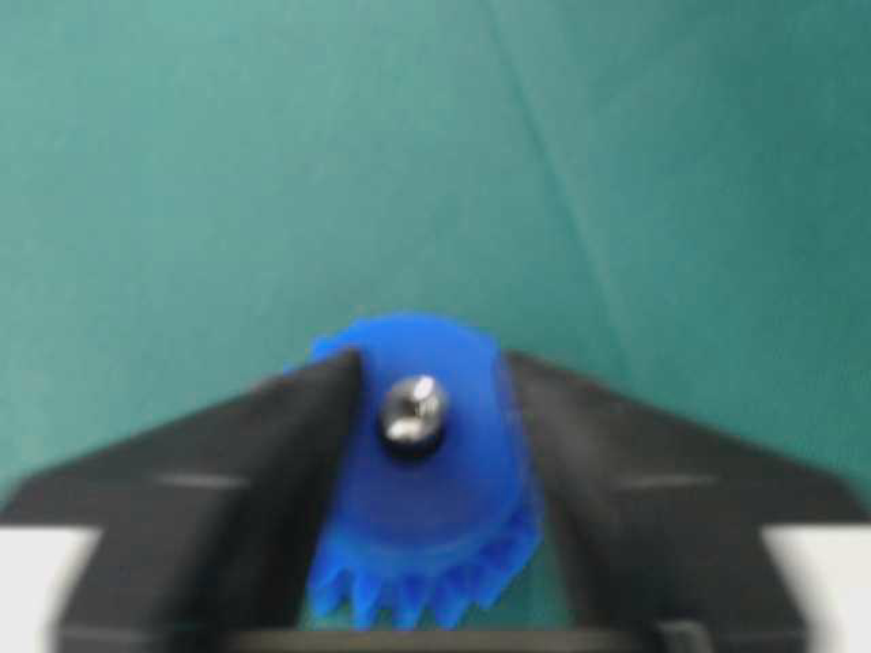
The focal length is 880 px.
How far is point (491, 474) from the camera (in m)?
0.11
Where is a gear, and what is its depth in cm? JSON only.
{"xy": [433, 529], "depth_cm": 15.6}
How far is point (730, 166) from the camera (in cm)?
25.7
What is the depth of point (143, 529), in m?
0.07
